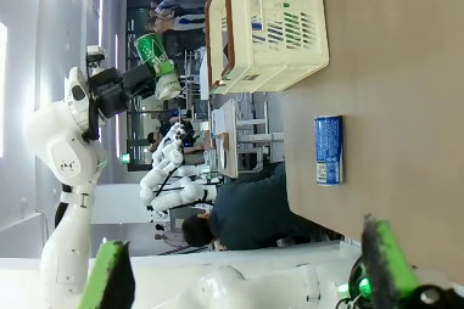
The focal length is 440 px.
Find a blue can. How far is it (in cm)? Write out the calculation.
Pixel: (329, 127)
Opposite edges: (328, 116), (328, 185)
Span in pixels = 185 - 116 = 69 px
Actual span: about 13.5 cm
Depth = focal length * actual span / span in pixels = 440 * 13.5 / 69 = 86.1 cm
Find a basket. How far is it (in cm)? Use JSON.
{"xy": [267, 39], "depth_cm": 84.8}
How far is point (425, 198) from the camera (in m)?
0.558
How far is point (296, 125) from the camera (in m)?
1.128
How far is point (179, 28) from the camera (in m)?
5.199
